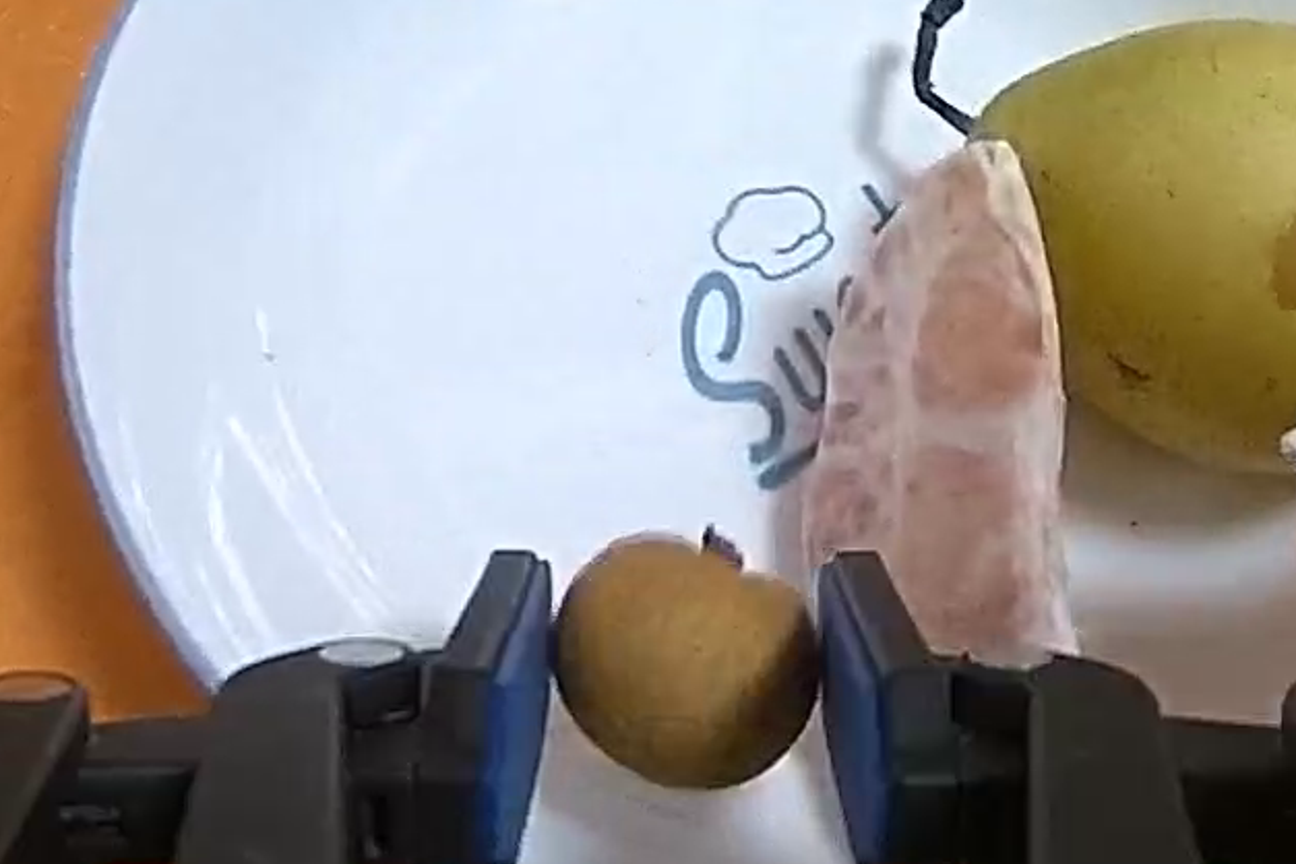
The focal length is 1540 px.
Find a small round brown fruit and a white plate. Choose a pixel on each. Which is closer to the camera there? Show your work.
Small round brown fruit: at (689, 658), depth ≈ 14.2 cm
White plate: at (395, 89), depth ≈ 22.3 cm
Depths: 14.2 < 22.3
Answer: small round brown fruit
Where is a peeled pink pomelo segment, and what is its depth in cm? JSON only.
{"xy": [945, 391], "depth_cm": 18.0}
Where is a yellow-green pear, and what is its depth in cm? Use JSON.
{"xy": [1266, 228], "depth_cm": 17.3}
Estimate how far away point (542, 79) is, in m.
0.234
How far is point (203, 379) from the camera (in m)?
0.182
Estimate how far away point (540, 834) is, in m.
0.154
